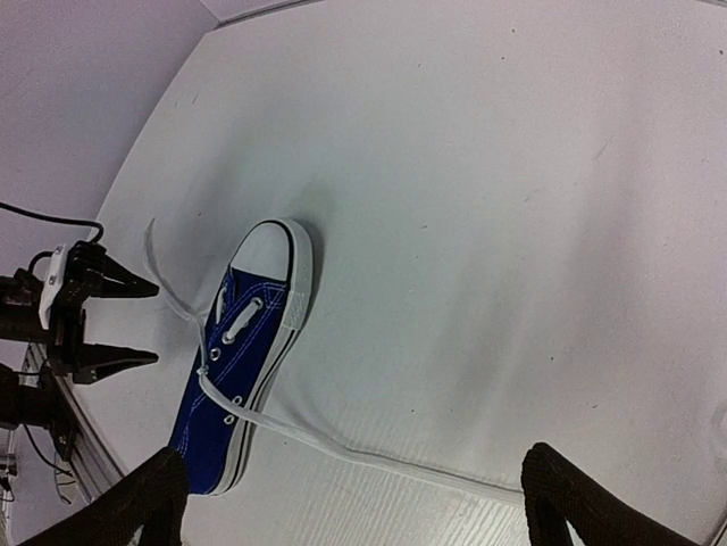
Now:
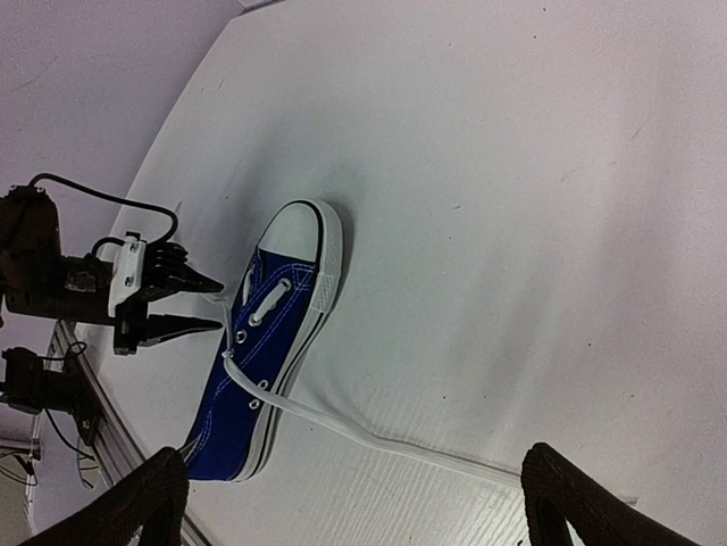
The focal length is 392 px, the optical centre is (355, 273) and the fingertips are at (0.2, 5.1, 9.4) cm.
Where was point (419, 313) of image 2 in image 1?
[388, 330]
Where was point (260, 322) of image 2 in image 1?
[233, 340]
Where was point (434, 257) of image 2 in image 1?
[402, 275]
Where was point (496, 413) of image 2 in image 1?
[465, 425]
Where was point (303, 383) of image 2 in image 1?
[276, 399]
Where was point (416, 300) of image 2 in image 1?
[385, 317]
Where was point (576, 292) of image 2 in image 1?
[542, 308]
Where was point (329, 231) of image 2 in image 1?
[300, 250]
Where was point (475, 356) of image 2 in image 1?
[443, 371]
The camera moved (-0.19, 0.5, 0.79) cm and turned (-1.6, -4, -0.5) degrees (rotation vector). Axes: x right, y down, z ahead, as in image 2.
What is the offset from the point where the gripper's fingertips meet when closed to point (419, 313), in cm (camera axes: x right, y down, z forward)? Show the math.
Match in image 1: (388, 330)
Lens distortion: small
With the camera's turn undone = (388, 330) rotated by (1.6, 4, 0.5) degrees = (415, 320)
Shift in y = 320 - 313 = 7 px, too small to triangulate
Estimated depth ~ 27.0 cm
Right of the camera = (x - centre x) * depth / focal length = (419 - 355) * 27.0 / 392 = 4.4 cm
Down from the camera = (y - centre y) * depth / focal length = (313 - 273) * 27.0 / 392 = 2.8 cm
Offset = (right, down, depth) - fingertips = (4.4, 2.8, 27.0) - (0.2, 5.1, 9.4) = (4.2, -2.3, 17.6) cm
Would the fingertips close on that exact spot? no
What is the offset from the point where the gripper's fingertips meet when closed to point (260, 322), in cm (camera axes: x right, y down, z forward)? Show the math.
Match in image 1: (233, 340)
Lens distortion: small
With the camera's turn undone = (233, 340) rotated by (1.6, 4, 0.5) degrees = (262, 327)
Shift in y = 327 - 322 = 5 px, too small to triangulate
Estimated depth ~ 27.5 cm
Right of the camera = (x - centre x) * depth / focal length = (260 - 355) * 27.5 / 392 = -6.7 cm
Down from the camera = (y - centre y) * depth / focal length = (322 - 273) * 27.5 / 392 = 3.4 cm
Offset = (right, down, depth) - fingertips = (-6.7, 3.4, 27.5) - (0.2, 5.1, 9.4) = (-6.9, -1.7, 18.1) cm
Would the fingertips close on that exact spot? no
